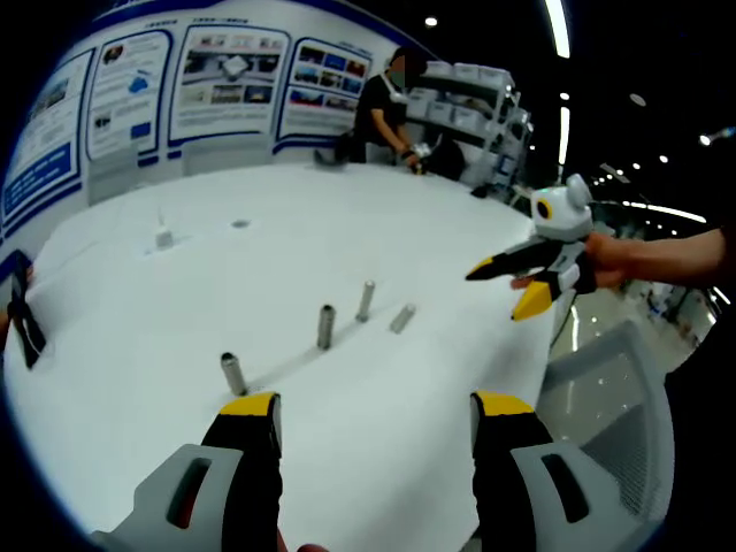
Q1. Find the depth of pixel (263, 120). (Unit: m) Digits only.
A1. 1.653

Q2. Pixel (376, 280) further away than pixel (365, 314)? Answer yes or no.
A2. Yes

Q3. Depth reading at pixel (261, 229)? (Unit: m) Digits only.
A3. 0.452

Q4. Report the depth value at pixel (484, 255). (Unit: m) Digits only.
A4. 0.587

